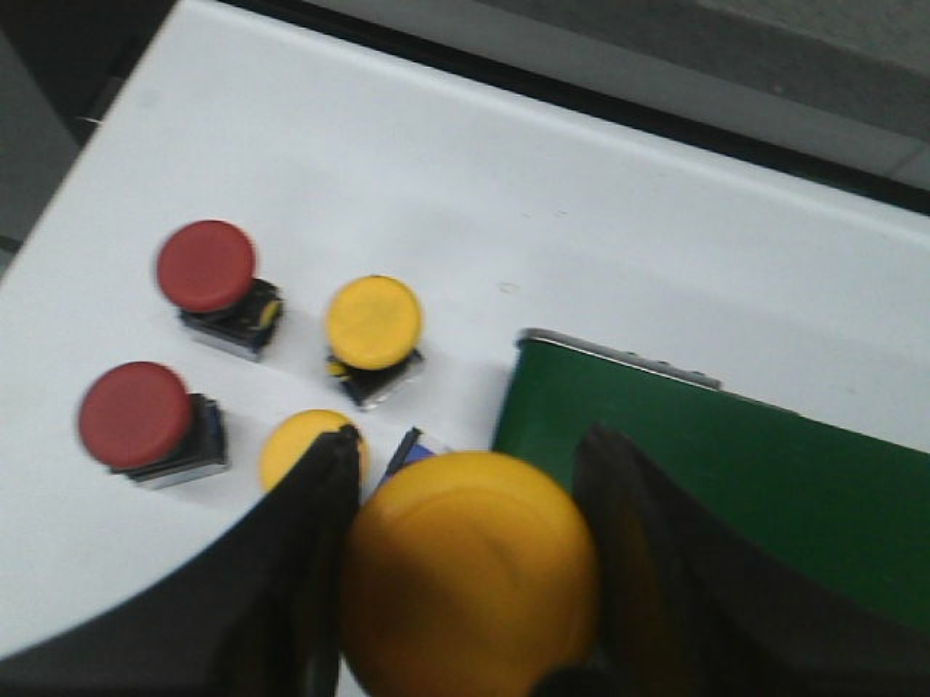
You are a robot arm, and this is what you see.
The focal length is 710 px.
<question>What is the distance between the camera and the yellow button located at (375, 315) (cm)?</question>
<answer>The yellow button located at (375, 315) sits about 27.4 centimeters away.</answer>
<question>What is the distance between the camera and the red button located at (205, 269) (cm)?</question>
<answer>The red button located at (205, 269) sits about 27.4 centimeters away.</answer>
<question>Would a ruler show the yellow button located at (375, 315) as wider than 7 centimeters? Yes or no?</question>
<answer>no</answer>
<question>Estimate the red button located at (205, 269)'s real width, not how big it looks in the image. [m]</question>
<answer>0.036 meters wide.</answer>
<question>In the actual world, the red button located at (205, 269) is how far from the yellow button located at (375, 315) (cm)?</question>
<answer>It comes to 6.7 centimeters.</answer>
